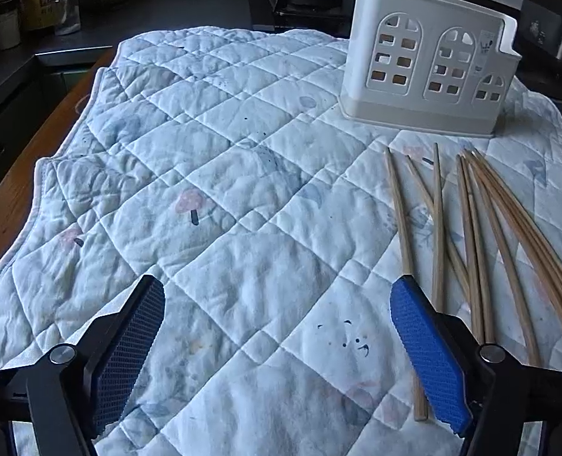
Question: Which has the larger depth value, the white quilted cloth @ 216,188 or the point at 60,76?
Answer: point at 60,76

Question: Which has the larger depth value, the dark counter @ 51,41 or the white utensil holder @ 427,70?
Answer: dark counter

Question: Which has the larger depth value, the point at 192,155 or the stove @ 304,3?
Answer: stove @ 304,3

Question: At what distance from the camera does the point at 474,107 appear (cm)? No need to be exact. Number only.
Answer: 34

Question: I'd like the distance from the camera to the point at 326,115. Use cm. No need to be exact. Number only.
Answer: 36

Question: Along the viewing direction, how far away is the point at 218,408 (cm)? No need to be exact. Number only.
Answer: 16

